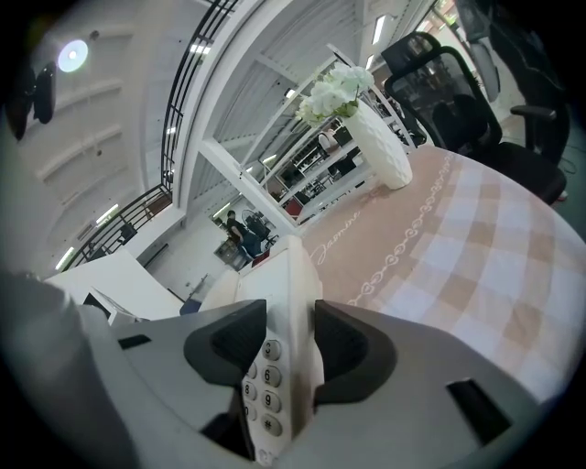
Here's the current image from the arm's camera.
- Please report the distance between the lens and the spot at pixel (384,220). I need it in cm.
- 22.1 cm.
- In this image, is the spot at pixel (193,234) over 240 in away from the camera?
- No.
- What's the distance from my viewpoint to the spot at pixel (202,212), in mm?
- 4683 mm.
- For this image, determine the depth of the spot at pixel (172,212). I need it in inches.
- 122.4 in.
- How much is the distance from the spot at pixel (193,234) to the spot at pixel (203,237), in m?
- 0.373 m.
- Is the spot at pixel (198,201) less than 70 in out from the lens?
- No.
